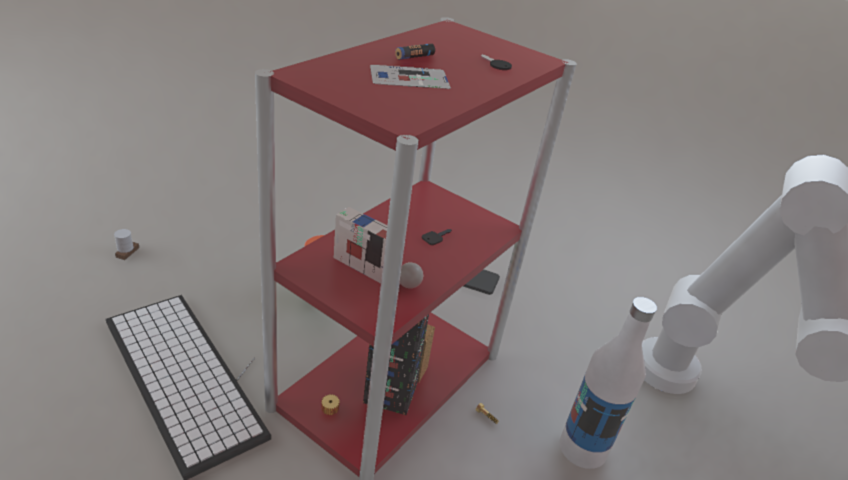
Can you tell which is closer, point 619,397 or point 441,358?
point 619,397

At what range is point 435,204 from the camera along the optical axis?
1.008 m

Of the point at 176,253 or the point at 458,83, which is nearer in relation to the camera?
the point at 458,83

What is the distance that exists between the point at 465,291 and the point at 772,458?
0.596 meters

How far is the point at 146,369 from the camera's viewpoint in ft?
3.301

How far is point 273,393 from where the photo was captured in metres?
0.965

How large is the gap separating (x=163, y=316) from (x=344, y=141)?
783mm

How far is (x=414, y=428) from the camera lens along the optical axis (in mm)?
980

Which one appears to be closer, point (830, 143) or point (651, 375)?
point (651, 375)

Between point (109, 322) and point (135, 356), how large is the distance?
101 millimetres

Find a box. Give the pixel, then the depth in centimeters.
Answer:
(360, 242), 82.2 centimeters

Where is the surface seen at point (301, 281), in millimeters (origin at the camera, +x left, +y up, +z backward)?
(157, -53, -819)

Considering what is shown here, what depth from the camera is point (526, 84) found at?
2.480 feet

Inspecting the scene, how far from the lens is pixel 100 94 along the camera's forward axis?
5.846 ft

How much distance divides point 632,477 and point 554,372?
22.1 cm

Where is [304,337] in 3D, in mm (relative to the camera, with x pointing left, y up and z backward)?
(210, -172, -1128)

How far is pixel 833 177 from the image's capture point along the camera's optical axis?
864mm

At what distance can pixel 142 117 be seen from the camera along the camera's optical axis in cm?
170.5

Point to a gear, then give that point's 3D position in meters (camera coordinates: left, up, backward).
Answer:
(330, 404), at (0.142, -0.250, -0.976)
